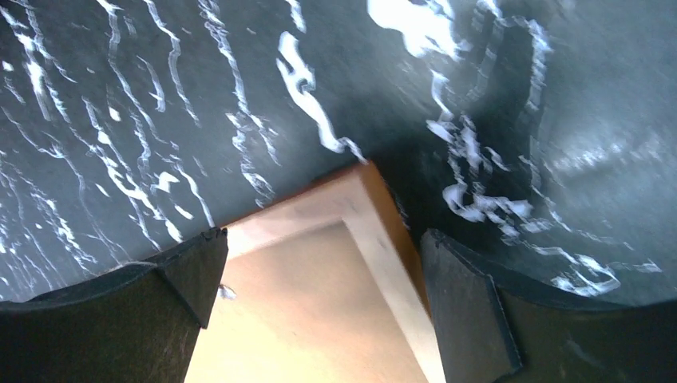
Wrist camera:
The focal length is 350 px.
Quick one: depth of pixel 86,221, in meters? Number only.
0.248
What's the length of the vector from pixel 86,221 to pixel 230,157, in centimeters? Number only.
15.0
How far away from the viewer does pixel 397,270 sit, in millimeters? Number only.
146
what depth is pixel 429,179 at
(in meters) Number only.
0.142
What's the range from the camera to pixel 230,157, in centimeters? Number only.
17.7
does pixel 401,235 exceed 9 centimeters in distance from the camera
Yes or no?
Yes.
